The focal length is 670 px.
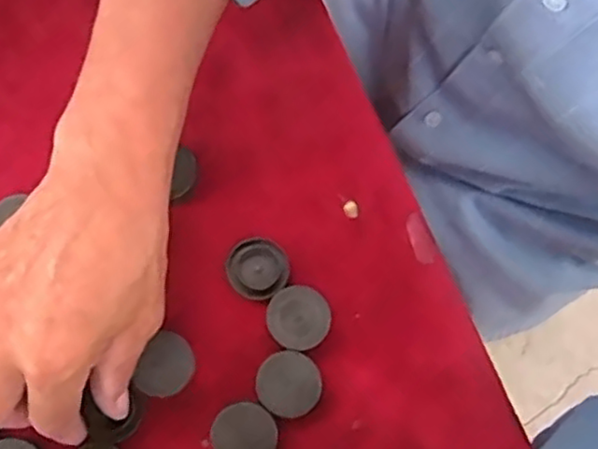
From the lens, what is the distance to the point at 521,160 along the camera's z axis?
0.460 m

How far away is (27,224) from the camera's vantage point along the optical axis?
0.942 feet

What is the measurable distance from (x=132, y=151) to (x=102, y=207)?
2.7 centimetres

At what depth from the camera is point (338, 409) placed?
35.7cm

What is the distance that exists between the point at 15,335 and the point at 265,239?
5.65 inches

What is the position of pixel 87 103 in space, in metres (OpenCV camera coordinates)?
(-0.092, -0.052, 0.287)

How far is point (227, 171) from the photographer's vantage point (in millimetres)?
373

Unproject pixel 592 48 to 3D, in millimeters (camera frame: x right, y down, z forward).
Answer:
(139, -84, 328)

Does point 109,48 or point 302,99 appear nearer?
point 109,48

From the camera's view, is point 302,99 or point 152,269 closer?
point 152,269

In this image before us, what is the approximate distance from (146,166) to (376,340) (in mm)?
158

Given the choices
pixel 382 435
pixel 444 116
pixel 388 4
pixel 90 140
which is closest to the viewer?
pixel 90 140

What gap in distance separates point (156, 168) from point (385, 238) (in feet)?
0.464

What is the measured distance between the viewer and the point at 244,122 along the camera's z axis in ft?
1.238

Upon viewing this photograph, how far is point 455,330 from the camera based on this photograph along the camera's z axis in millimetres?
364

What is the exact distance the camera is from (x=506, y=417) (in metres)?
0.351

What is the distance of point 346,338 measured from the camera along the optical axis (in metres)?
0.364

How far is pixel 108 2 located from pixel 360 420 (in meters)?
0.242

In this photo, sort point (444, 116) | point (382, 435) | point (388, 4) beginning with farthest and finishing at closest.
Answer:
point (388, 4)
point (444, 116)
point (382, 435)

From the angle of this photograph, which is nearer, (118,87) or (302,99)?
(118,87)

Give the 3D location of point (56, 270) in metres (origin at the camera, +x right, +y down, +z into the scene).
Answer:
(-0.099, 0.019, 0.271)

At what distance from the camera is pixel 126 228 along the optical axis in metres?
0.279

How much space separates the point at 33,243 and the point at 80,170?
0.037 metres
